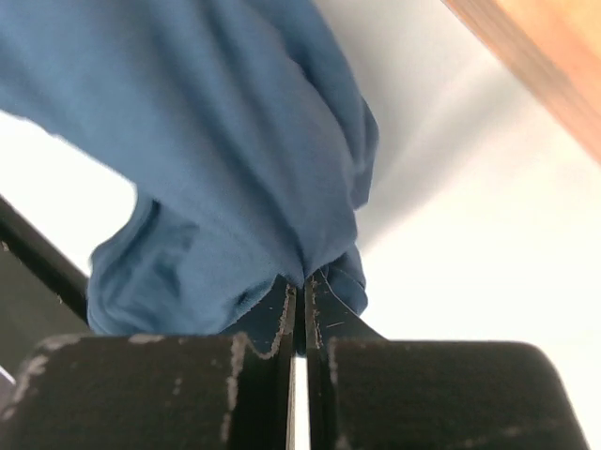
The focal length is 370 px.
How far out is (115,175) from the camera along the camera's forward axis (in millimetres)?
334

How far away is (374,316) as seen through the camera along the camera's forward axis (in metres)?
0.314

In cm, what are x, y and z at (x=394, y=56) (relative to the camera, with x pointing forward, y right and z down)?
(27.3, 6.7, -12.8)

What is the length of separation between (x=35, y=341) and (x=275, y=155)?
39.5 cm

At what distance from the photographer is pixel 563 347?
0.290m

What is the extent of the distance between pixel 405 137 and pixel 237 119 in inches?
6.83

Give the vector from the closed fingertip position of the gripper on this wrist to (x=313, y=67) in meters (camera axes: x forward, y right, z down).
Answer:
(0.032, 0.005, -0.096)

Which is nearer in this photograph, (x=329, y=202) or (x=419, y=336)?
(x=329, y=202)

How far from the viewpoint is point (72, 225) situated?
353mm

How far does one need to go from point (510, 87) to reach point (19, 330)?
20.28 inches

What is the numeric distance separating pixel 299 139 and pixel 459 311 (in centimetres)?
22.5

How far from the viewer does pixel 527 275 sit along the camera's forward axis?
0.285 m

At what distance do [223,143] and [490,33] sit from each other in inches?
8.27

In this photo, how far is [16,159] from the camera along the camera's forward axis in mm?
351

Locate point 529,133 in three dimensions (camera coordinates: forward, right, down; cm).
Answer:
(26.7, 16.5, -6.9)

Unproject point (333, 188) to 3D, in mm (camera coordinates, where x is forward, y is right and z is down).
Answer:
(147, 12, -15)

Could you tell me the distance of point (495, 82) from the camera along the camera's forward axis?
0.869 feet

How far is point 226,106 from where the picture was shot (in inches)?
5.81

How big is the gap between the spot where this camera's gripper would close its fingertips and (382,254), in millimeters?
167

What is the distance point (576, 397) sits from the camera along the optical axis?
0.296 m

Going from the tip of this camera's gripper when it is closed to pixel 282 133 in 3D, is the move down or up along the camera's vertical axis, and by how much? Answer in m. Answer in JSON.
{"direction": "up", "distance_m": 0.055}

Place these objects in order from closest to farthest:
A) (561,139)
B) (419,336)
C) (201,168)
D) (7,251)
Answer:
(201,168)
(561,139)
(419,336)
(7,251)

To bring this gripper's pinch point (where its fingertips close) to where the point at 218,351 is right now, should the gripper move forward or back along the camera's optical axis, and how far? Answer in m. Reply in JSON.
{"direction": "back", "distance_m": 0.116}

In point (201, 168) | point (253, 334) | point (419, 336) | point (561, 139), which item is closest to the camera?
point (253, 334)

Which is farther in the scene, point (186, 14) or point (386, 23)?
point (386, 23)

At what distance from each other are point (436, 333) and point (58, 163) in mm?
375
